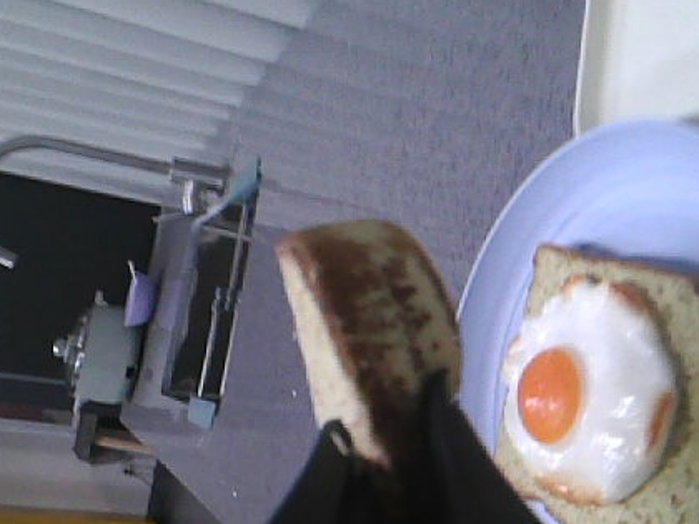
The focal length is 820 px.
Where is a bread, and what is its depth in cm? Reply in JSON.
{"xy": [363, 285], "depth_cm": 11.3}
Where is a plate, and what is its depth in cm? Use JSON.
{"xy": [656, 190], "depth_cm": 32.2}
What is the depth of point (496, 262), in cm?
39.8
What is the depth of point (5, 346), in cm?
203.9
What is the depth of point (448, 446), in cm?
9.9
